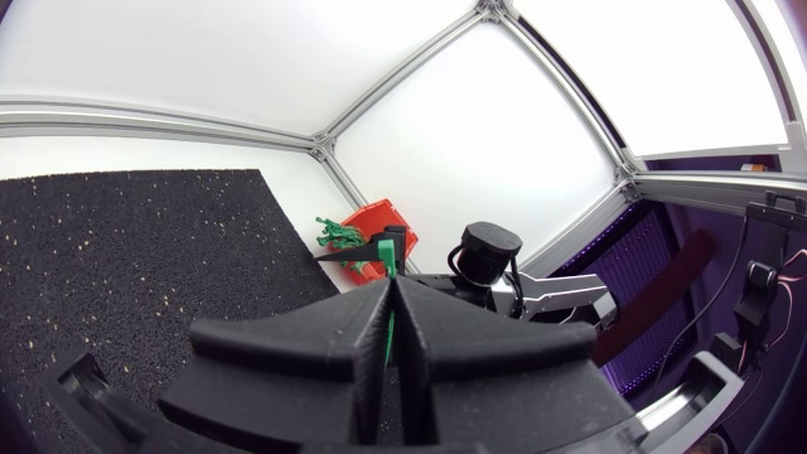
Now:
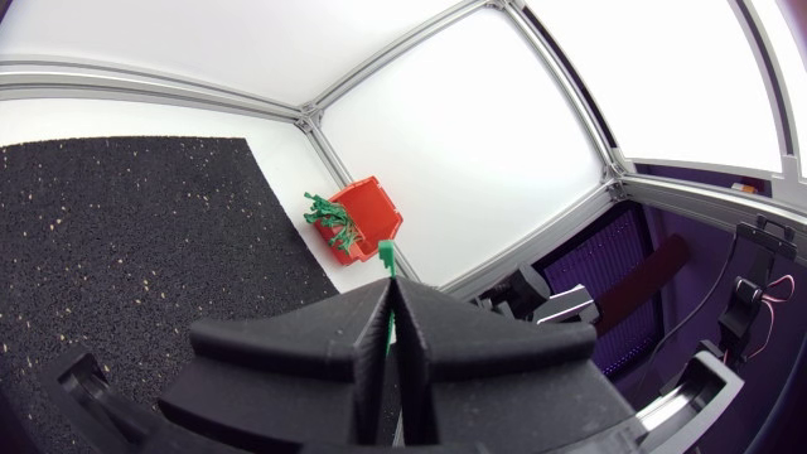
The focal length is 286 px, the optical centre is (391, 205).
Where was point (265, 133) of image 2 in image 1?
[279, 163]
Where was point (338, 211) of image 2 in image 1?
[350, 233]
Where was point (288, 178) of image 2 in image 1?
[302, 205]
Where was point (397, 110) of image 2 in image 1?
[406, 133]
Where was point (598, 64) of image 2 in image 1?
[596, 65]
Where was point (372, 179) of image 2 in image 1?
[385, 202]
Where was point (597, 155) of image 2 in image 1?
[607, 158]
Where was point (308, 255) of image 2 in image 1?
[322, 276]
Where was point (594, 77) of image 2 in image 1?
[594, 78]
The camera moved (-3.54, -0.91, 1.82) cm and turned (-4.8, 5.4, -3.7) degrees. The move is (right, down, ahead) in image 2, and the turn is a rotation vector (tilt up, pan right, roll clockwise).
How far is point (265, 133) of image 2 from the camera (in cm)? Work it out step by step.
Match in image 1: (279, 163)
Lens distortion: too large to triangulate
Depth by eye ≈ 62.3 cm
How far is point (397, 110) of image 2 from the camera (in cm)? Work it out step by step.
Match in image 1: (406, 133)
Lens distortion: small
Without the rotation = (406, 133) rotated by (4.8, -5.4, 3.7) degrees = (385, 107)
Shift in x = 385 - 397 = -12 px
Pixels from centre = 385 - 391 = -6 px
Depth = (focal length · move right - pixels from centre · move ahead) / shift = (286 · (-3.54) - (-6) · 1.82) / (-12) = (-1012.44 - (-10.92)) / (-12) = -1001.52 / (-12) = 83.5 cm
